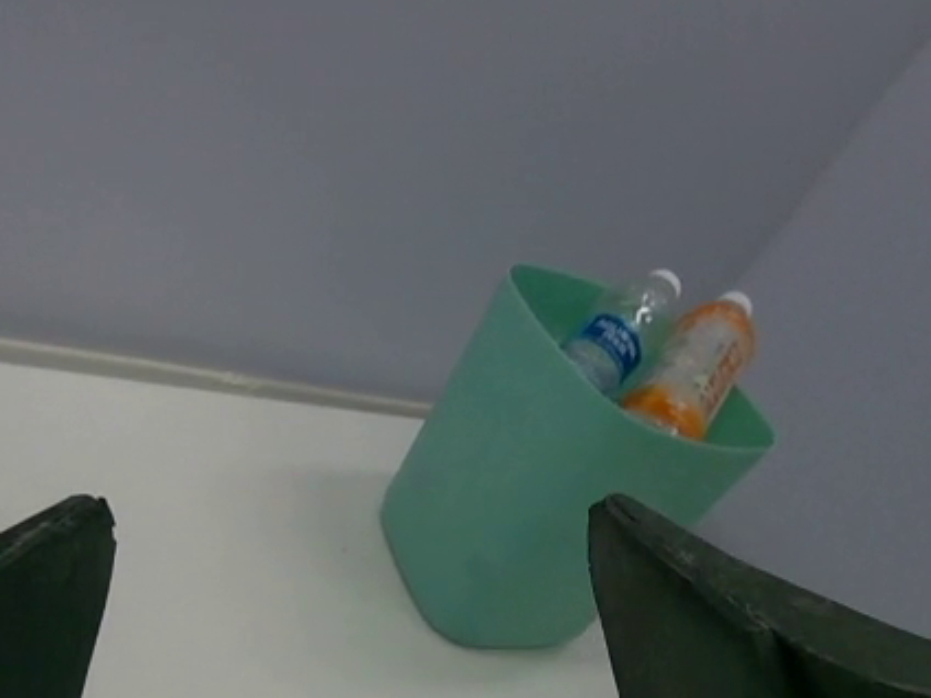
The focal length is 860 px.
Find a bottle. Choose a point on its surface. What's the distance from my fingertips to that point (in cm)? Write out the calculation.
Where the fingertips would meet: pixel (350, 508), depth ≈ 14.9 cm
Bottle: pixel (712, 345), depth ≈ 64.9 cm
Forward = object depth − fingertip depth = 64.9 − 14.9 = 50.0 cm
Right of the fingertips ≈ 25.4 cm
Down from the fingertips ≈ -6.8 cm
Total distance = √(forward² + right² + down²) = √(50.0² + 25.4² + (-6.8)²) = 56.5 cm
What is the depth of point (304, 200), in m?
0.77
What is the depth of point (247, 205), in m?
0.75
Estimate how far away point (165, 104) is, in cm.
66.6
